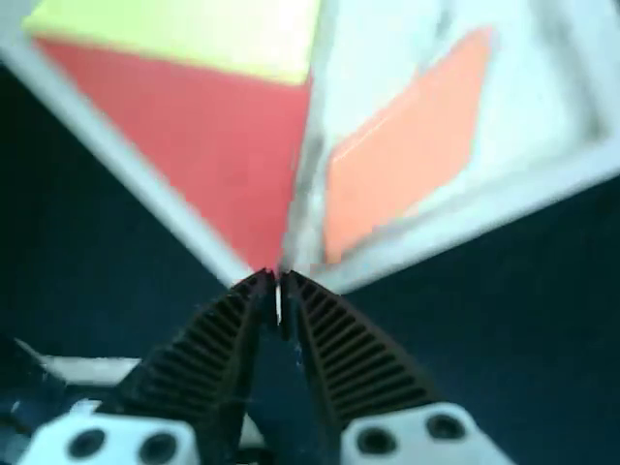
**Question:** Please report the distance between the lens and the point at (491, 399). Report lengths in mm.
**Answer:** 169mm or so.

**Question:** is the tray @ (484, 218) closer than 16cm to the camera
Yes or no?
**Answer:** yes

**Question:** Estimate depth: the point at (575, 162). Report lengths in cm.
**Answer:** Somewhere near 11.7cm.

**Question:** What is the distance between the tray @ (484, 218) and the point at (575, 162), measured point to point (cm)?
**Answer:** Somewhere around 2.7cm.

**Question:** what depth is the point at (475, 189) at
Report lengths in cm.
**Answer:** I'd estimate 12.4cm.

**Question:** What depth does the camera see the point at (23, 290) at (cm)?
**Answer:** I'd say 15.4cm.

